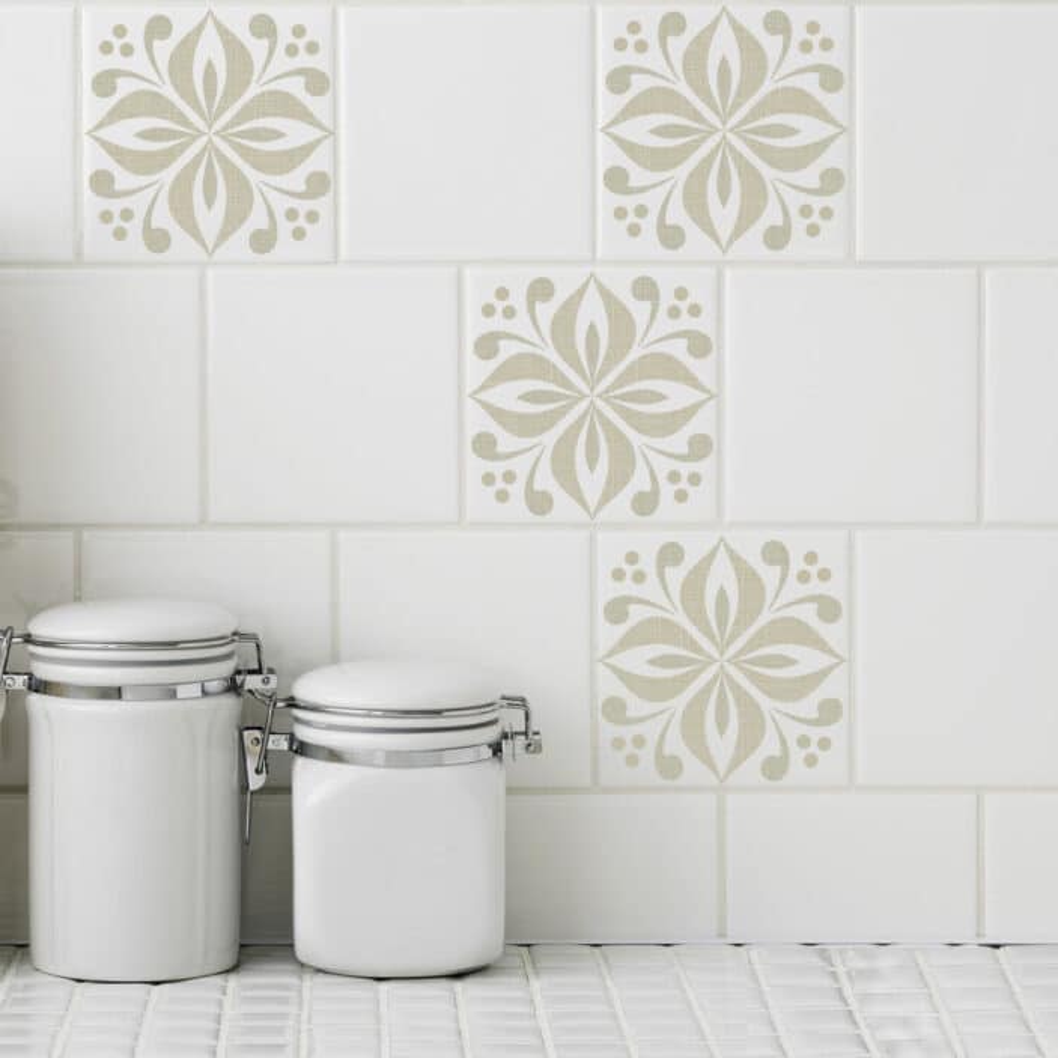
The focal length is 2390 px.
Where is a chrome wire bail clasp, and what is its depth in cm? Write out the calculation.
Pixel: (256, 736)
Edge pixels: (249, 843), (258, 635)
Size in pixels = √((258 - 249)² + (843 - 635)²) = 208 px
Physical size ≈ 11.0 cm
Distance = focal length · physical size / size in pixels = 2390 · 11.0 / 208 = 126.4 cm
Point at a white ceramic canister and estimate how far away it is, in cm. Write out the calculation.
Pixel: (399, 814)
Edge pixels: (393, 974), (405, 664)
Size in pixels = √((405 - 393)² + (974 - 664)²) = 310 px
Physical size ≈ 15.7 cm
Distance = focal length · physical size / size in pixels = 2390 · 15.7 / 310 = 121.0 cm
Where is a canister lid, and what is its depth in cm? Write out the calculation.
Pixel: (395, 687)
Edge pixels: (292, 690), (495, 685)
Size in pixels = √((495 - 292)² + (690 - 685)²) = 203 px
Physical size ≈ 10.3 cm
Distance = focal length · physical size / size in pixels = 2390 · 10.3 / 203 = 121.3 cm
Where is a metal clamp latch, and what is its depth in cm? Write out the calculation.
Pixel: (525, 727)
Edge pixels: (510, 694), (529, 753)
Size in pixels = √((529 - 510)² + (753 - 694)²) = 62 px
Physical size ≈ 3.2 cm
Distance = focal length · physical size / size in pixels = 2390 · 3.2 / 62 = 123.4 cm
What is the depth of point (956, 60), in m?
1.302
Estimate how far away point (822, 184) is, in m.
1.303
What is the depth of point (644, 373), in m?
1.305
